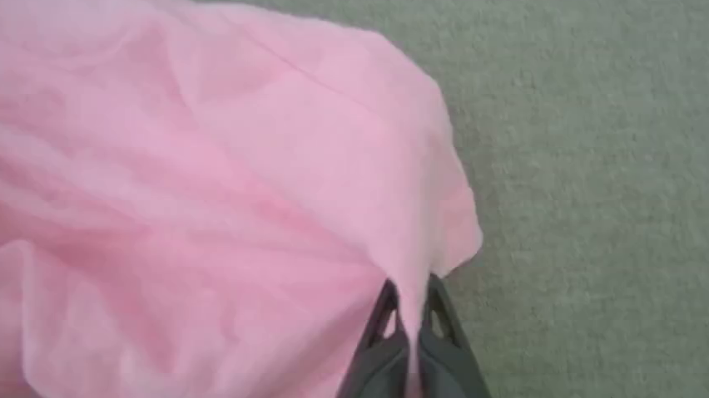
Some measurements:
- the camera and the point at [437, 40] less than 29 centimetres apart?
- Yes.
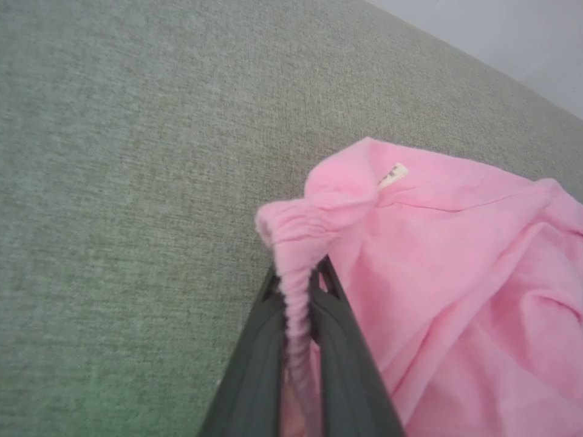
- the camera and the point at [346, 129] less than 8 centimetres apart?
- No.
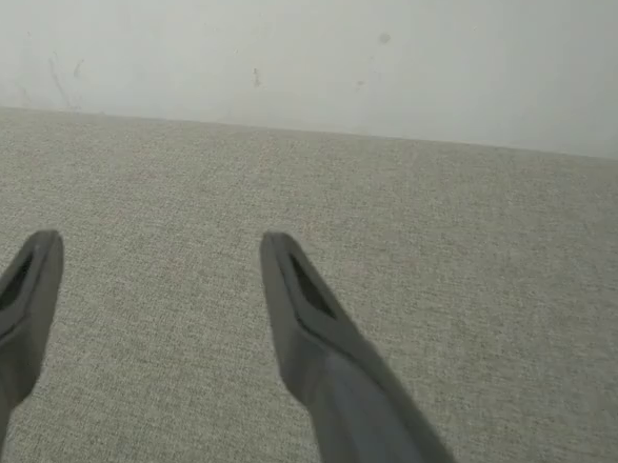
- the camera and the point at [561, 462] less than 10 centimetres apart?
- No.
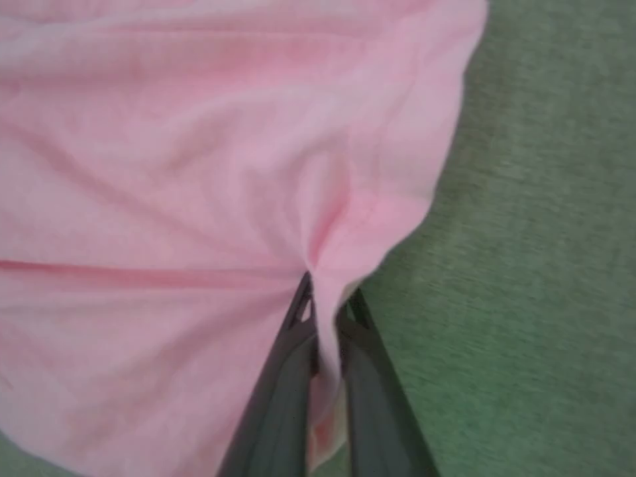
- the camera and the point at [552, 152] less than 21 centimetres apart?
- Yes.
